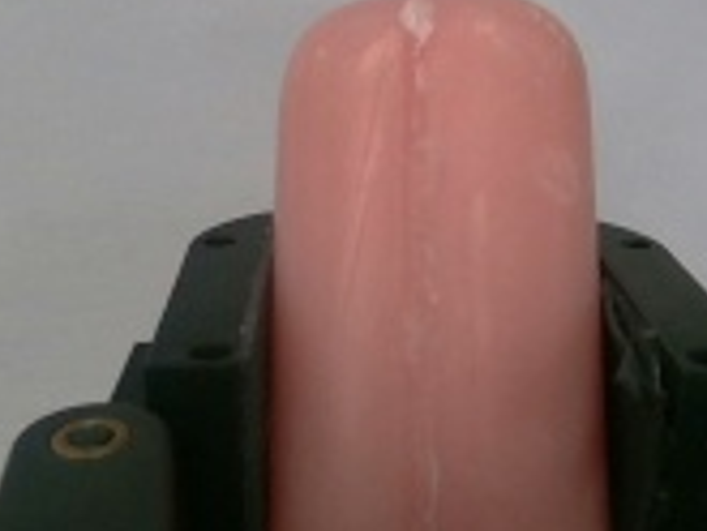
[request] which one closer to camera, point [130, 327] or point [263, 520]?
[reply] point [263, 520]
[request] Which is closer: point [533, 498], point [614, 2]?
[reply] point [533, 498]
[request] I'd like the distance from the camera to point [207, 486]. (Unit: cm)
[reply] roughly 8.1 centimetres
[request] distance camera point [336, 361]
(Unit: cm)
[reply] roughly 8.5 centimetres
